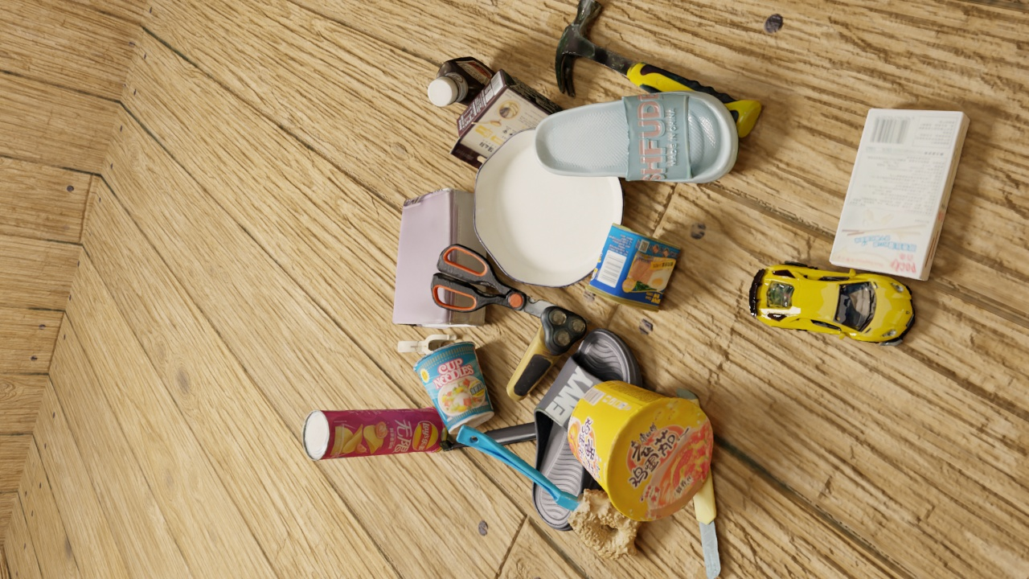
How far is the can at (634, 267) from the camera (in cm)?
86.1
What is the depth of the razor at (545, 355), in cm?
96.5
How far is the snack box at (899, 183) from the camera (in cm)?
70.4
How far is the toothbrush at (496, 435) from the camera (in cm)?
104.6
